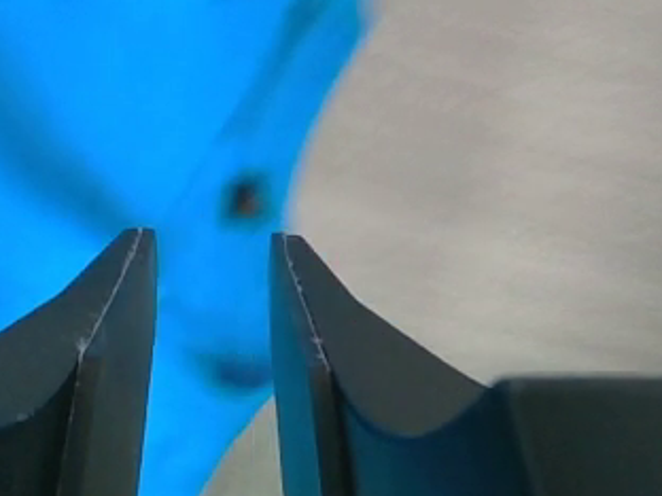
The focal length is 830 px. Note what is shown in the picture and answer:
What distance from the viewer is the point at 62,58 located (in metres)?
0.284

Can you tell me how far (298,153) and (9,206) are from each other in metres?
0.108

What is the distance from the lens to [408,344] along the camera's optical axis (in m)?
0.097

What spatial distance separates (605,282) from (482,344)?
0.056 metres

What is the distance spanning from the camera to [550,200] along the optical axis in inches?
13.45

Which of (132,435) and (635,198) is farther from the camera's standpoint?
(635,198)

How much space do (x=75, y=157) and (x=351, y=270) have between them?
0.114m

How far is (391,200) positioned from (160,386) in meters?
0.113

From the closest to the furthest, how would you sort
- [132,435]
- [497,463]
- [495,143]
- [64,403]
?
[497,463] → [64,403] → [132,435] → [495,143]

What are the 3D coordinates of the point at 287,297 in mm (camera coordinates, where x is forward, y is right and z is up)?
(114, -6, -7)

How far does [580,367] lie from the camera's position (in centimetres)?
36.1

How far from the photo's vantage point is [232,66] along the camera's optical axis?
0.977 ft

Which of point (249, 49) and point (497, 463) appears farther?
point (249, 49)

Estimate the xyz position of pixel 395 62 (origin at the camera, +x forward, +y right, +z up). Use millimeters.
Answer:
(315, 24, 70)

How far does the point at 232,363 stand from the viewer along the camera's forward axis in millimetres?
324

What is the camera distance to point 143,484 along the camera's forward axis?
32.6 cm

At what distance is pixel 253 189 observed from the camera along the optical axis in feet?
1.023

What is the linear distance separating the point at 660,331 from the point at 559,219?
2.64 inches

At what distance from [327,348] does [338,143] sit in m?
0.230

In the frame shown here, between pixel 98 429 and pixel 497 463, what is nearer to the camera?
pixel 497 463

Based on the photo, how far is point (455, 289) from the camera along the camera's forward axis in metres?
0.340

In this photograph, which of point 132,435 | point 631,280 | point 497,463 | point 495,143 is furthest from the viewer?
point 631,280

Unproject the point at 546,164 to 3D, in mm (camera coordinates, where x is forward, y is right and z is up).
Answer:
(338, 84, 34)
